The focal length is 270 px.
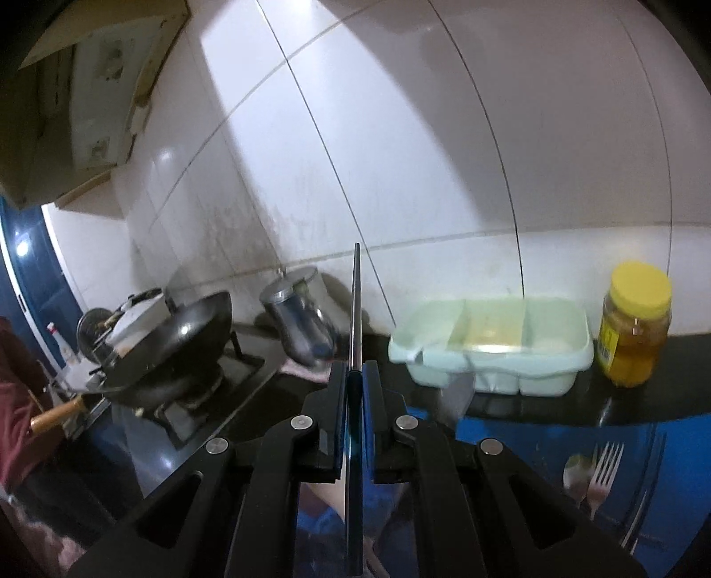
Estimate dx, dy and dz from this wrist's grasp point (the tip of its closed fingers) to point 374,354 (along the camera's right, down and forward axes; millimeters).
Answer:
(27, 51, 288)

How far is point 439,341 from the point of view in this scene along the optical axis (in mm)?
282

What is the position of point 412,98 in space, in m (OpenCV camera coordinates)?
(0.058, -0.207, 0.226)

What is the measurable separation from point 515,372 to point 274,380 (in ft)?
1.224

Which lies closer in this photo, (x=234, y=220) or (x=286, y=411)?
(x=286, y=411)

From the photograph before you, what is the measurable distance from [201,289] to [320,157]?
0.716m

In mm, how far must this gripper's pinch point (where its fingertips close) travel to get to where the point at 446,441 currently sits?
66

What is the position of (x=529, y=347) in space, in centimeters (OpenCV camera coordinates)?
(16.3, 4.7, 21.9)

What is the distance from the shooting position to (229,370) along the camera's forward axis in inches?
20.65

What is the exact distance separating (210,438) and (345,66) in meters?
0.556

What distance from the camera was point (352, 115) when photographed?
269 millimetres

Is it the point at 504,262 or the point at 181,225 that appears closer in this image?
the point at 504,262

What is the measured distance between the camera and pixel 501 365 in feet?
0.754

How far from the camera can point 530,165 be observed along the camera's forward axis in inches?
7.99

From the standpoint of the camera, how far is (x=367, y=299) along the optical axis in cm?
42.8

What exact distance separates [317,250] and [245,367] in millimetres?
280

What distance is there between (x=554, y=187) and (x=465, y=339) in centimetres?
18.5

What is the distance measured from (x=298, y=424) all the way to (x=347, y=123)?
0.318 meters

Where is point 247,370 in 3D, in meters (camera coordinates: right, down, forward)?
(-0.214, 0.143, 0.496)

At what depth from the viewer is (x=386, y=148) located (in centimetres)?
27.5

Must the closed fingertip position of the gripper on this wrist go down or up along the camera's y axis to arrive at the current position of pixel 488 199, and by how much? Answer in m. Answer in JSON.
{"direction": "up", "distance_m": 0.139}

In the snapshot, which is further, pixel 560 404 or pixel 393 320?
pixel 393 320

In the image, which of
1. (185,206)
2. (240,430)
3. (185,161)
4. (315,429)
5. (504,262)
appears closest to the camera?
(315,429)

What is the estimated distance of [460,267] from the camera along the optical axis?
31.2 centimetres

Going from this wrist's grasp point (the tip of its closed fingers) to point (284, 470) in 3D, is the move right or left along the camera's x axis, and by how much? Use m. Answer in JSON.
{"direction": "left", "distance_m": 0.019}

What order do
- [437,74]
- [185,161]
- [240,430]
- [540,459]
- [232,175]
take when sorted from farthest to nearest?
[185,161] → [232,175] → [240,430] → [437,74] → [540,459]

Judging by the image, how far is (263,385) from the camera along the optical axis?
17.37 inches
